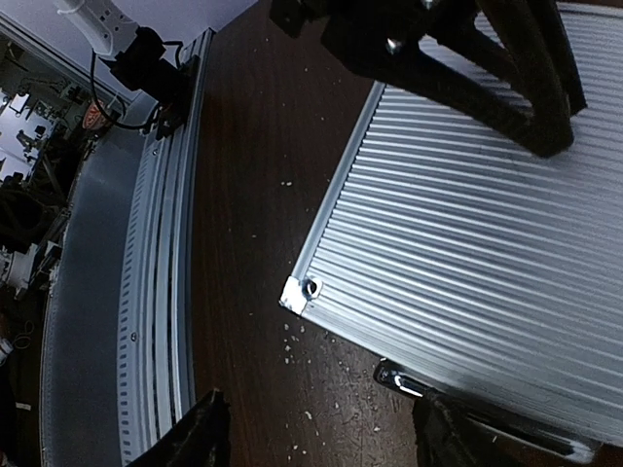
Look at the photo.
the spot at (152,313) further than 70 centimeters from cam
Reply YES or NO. NO.
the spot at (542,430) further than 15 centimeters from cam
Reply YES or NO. NO.
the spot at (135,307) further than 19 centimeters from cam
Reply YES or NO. YES.
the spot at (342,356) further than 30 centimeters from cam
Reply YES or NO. NO.
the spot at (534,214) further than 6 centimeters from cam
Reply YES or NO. YES.
